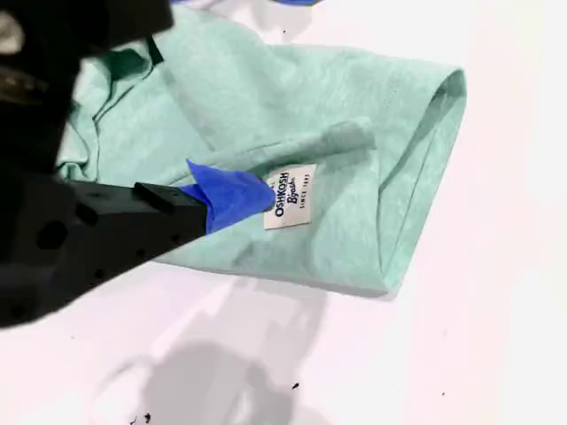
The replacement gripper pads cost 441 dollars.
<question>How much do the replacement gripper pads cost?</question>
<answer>The replacement gripper pads cost 441 dollars.</answer>
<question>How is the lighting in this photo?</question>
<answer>The lighting is very bright, with the pale background looking washed out.</answer>
<question>Is the distance from the camera to the point at 69,334 smaller than the distance from the camera to the point at 449,303? Yes or no?</question>
<answer>No</answer>
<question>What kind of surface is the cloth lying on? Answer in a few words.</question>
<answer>A plain white surface</answer>
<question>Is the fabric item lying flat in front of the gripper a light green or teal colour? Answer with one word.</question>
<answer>Yes</answer>
<question>More than 2.5 inches between the camera and the point at 547,113? Yes or no?</question>
<answer>Yes</answer>
